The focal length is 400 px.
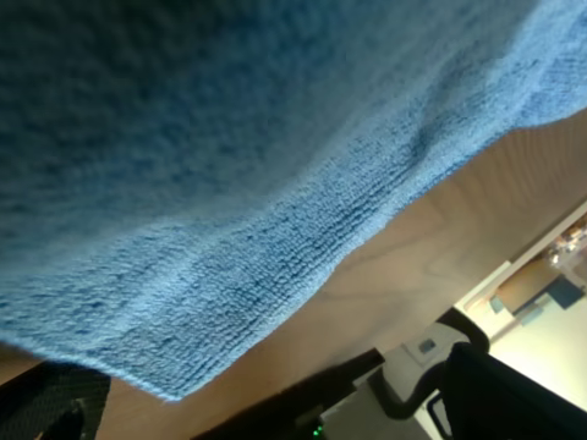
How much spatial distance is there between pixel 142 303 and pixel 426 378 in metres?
1.672

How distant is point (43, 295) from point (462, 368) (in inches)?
3.29

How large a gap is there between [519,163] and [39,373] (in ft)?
0.806

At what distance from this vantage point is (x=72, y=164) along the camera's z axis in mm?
52

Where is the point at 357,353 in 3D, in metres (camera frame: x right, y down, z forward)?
(0.073, 0.153, 0.459)

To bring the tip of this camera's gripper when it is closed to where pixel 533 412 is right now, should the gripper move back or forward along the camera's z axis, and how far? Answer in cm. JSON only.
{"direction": "back", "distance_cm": 2.9}

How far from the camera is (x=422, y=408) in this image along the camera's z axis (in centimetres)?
156.3

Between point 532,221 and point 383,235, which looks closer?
point 383,235

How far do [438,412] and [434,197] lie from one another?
5.216 feet

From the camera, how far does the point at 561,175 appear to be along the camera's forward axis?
380mm

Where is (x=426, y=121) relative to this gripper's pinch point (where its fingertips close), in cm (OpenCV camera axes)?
(4.2, -6.1, 1.5)

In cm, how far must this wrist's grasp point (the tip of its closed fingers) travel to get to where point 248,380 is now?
15.2

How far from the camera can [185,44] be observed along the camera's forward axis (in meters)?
0.051

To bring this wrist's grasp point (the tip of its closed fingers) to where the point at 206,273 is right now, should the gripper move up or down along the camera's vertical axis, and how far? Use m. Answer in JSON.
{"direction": "up", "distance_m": 0.023}

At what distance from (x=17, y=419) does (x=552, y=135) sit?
26.2 centimetres

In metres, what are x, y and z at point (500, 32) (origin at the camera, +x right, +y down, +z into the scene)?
(0.051, -0.046, 0.100)

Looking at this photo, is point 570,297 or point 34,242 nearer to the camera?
point 34,242

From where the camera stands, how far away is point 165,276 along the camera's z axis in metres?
0.074

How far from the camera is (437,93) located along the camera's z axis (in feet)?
0.337

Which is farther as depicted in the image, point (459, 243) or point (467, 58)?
point (459, 243)

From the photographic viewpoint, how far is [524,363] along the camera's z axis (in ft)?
9.125

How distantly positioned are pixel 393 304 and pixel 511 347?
2.990m

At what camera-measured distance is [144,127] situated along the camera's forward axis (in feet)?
0.181

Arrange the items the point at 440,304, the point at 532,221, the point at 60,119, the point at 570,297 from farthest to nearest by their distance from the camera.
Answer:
the point at 570,297
the point at 440,304
the point at 532,221
the point at 60,119

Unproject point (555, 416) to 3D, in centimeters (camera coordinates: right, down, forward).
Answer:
(4.0, 3.0, 6.3)

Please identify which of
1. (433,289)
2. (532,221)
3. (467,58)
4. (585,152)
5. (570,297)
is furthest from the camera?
(570,297)

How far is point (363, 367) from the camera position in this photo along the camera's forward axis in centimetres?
48.1
